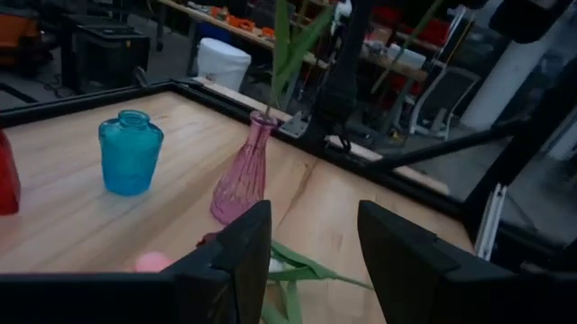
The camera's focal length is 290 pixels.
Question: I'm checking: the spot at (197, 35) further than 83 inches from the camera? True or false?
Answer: true

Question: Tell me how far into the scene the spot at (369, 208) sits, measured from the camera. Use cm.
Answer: about 9.7 centimetres

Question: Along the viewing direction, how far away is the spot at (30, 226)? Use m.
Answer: about 0.291 metres

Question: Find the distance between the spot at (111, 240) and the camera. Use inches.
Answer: about 12.1 inches

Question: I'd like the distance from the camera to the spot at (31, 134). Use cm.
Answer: about 40.8 centimetres

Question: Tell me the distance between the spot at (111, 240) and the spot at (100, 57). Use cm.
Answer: about 231.4 centimetres

